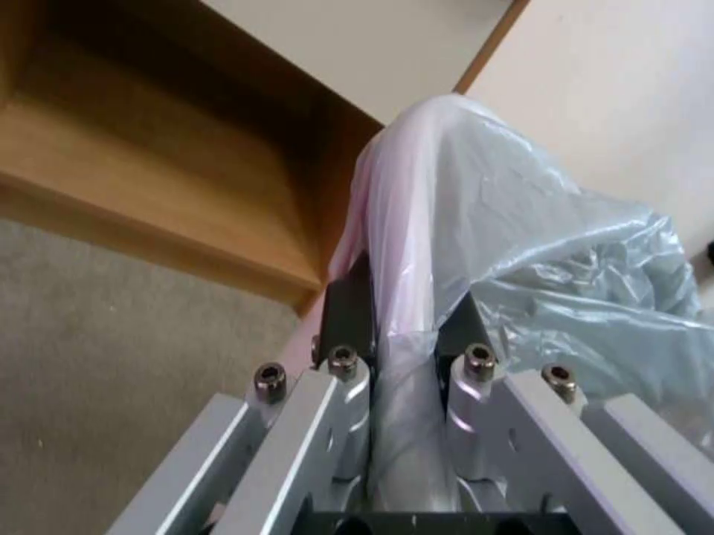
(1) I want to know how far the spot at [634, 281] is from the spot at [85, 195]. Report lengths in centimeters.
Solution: 48.5 cm
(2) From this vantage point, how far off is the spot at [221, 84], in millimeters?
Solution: 614 mm
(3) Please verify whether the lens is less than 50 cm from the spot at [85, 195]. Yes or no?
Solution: yes
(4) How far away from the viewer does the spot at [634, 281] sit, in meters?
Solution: 0.168 m
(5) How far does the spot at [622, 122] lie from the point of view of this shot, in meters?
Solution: 0.902 m
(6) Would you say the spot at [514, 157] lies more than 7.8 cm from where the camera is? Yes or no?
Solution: yes
